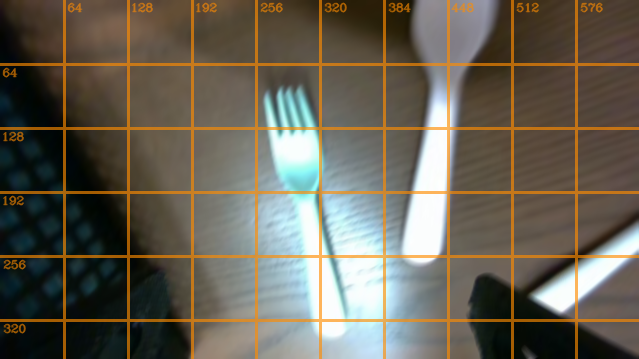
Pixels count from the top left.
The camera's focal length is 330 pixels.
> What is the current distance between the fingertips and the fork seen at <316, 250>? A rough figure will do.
Around 10 centimeters
